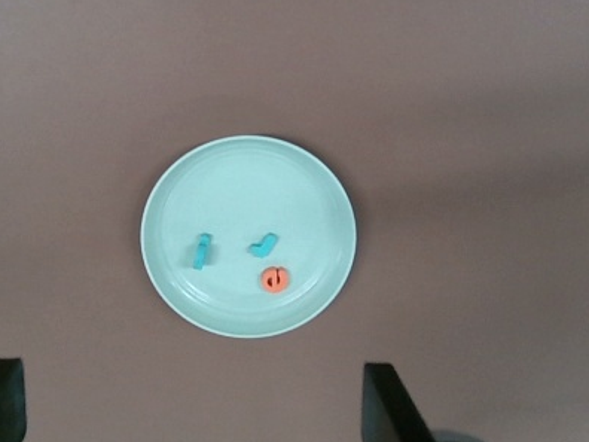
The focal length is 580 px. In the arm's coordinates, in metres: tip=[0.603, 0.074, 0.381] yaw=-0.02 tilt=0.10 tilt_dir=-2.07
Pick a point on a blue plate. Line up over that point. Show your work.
Blue plate: at (238, 189)
Going straight down, the gripper lands at: (240, 148)
Offset right in the image: about -0.002 m
Offset up in the image: about -0.041 m
Image right, in the arm's axes = (cos(yaw), sin(yaw)) = (cos(-0.02), sin(-0.02)) = (1.000, -0.020)
Image up, in the arm's axes = (-sin(yaw), cos(yaw)) = (0.020, 1.000)
Move = offset right * image right + offset up * image up = -0.002 * (1.000, -0.020) + (-0.041) * (0.020, 1.000) = (-0.003, -0.041) m
New position = tip + move = (0.603, 0.074) + (-0.003, -0.041) = (0.600, 0.033) m
Distance to move = sqrt((-0.003)^2 + (-0.041)^2) = 0.041 m
Lined up already (within 0.02 m)? 0.041 >= 0.02, so no
